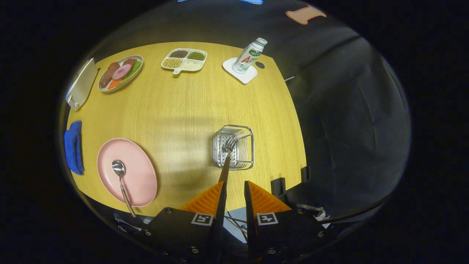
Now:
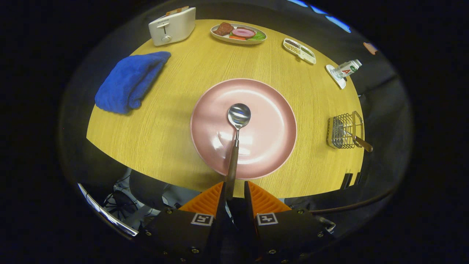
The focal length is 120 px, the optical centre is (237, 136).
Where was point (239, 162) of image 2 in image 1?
[133, 199]
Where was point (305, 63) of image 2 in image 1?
[186, 74]
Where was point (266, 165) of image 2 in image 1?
[147, 200]
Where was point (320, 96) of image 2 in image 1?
[197, 113]
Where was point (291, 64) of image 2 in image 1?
[164, 87]
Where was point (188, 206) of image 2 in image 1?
on the gripper
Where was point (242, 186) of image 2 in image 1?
[145, 214]
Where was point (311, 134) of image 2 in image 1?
[185, 163]
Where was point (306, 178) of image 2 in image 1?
hidden
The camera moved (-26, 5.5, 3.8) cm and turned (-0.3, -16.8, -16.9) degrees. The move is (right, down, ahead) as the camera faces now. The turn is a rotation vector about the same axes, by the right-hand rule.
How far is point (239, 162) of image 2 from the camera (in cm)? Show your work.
Same point in image 1: (133, 199)
Lens distortion: too large to triangulate
Estimated depth: about 21.9 cm
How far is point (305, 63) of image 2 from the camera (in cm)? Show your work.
Same point in image 1: (186, 74)
Lens distortion: too large to triangulate
Estimated depth: about 32.9 cm
